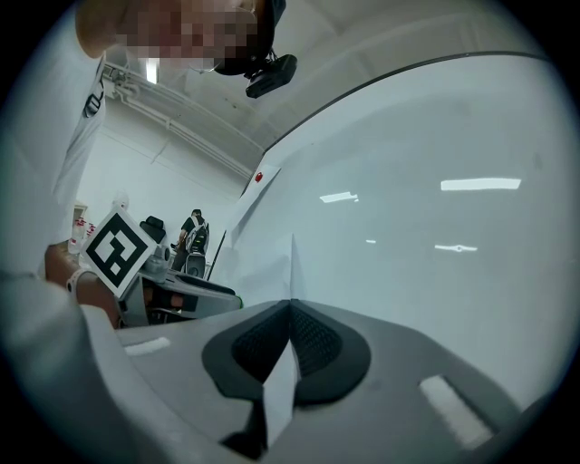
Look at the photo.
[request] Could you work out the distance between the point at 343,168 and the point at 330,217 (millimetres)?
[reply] 62 millimetres
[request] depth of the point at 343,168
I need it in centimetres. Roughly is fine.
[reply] 14 centimetres
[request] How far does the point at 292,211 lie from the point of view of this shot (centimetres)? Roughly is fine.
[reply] 18 centimetres
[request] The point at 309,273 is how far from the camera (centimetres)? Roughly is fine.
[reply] 12 centimetres
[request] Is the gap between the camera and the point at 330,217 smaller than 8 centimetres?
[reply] No
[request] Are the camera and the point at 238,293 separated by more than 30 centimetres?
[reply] No
